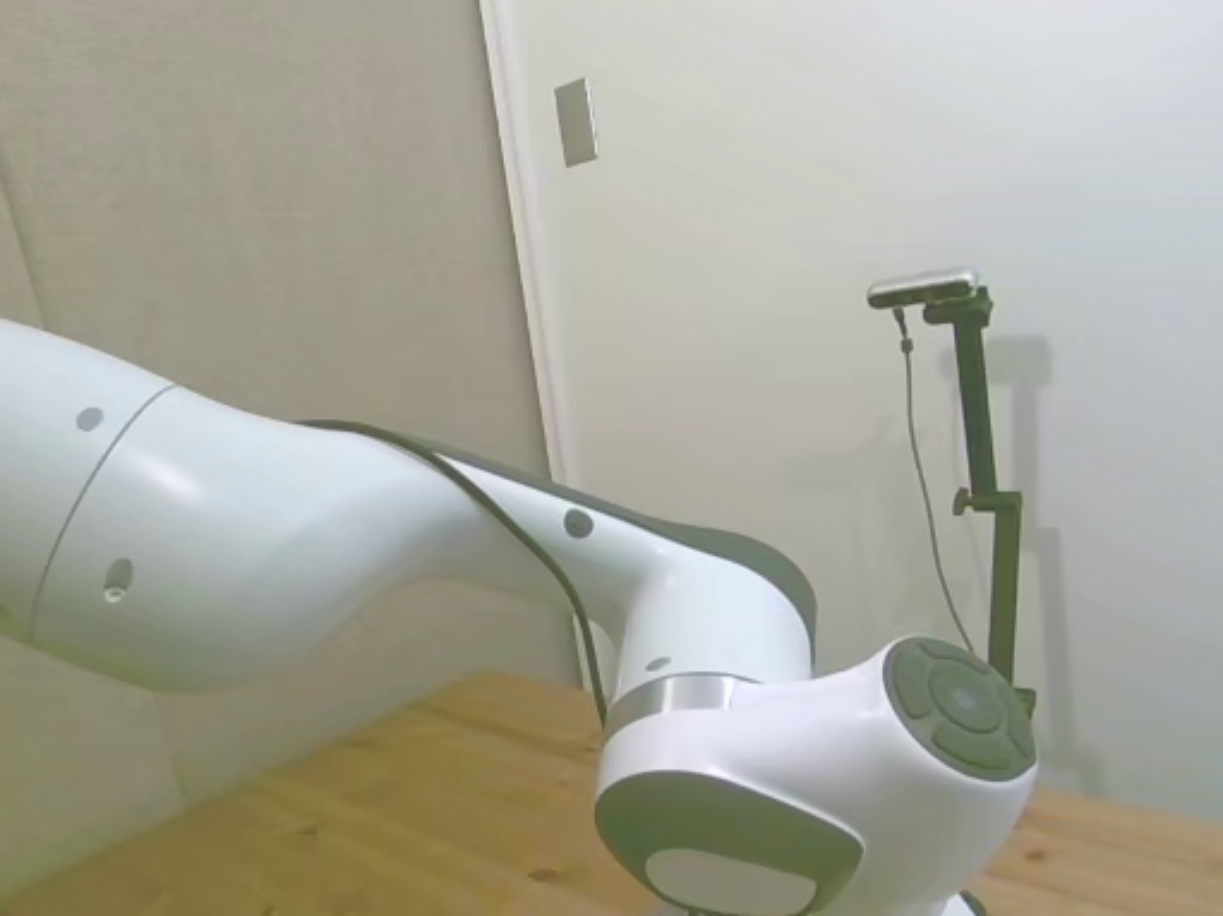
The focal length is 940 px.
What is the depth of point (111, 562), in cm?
30.2
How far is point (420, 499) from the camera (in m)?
0.386
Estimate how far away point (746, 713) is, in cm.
37.8
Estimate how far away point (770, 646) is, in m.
0.417
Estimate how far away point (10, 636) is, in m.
0.323
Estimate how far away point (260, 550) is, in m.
0.320
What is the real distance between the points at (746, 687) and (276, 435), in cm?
20.9
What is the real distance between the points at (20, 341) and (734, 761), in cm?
29.4
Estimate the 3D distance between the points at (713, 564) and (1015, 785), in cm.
16.2
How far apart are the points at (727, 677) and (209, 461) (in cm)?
21.6
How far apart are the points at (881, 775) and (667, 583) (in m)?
0.136
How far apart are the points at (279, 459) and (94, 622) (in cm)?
8.2
